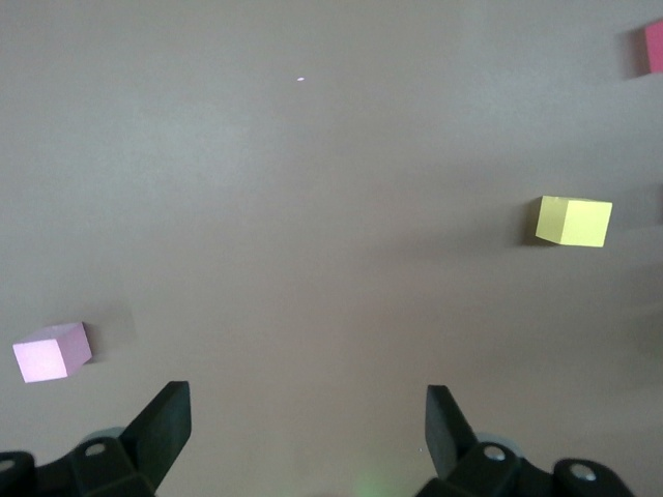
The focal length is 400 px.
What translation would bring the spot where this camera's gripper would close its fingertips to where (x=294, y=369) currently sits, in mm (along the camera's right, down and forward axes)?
(-53, 122, 473)

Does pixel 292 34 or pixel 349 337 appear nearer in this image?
pixel 292 34

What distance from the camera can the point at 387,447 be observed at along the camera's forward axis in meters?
0.673

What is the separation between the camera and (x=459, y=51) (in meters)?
0.534

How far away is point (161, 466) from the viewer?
124mm

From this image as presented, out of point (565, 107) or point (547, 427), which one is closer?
point (565, 107)

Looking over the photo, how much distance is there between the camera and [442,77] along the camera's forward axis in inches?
21.29

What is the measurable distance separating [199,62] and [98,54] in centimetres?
13.2

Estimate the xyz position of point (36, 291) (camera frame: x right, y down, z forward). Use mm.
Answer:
(-450, 58, 601)

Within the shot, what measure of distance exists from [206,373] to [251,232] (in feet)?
0.793

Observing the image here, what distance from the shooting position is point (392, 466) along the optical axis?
68.2 cm

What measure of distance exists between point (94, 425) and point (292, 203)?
1.621 feet

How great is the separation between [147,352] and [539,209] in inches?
24.96

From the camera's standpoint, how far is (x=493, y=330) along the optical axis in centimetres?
62.7

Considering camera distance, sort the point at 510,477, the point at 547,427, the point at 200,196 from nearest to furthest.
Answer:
the point at 510,477
the point at 200,196
the point at 547,427

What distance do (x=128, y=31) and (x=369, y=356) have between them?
1.865 ft

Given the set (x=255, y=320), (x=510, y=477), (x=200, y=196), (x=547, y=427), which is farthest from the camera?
(x=547, y=427)

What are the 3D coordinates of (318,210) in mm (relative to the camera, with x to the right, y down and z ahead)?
(-23, -61, 580)

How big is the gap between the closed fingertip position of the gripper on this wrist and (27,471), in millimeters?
94

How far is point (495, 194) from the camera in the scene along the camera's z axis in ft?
1.899

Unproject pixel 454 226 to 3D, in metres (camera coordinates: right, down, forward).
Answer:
(0.175, -0.040, 0.589)

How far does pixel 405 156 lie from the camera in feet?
1.851

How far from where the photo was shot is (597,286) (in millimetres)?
614

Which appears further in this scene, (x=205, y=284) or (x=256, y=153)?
(x=205, y=284)

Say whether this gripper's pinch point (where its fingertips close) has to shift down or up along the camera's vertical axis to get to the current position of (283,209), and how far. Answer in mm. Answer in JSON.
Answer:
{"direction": "up", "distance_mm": 125}

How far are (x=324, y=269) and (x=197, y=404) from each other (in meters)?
0.308

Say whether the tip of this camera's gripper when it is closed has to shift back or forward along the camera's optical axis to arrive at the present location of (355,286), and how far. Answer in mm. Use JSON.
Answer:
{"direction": "forward", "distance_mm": 443}
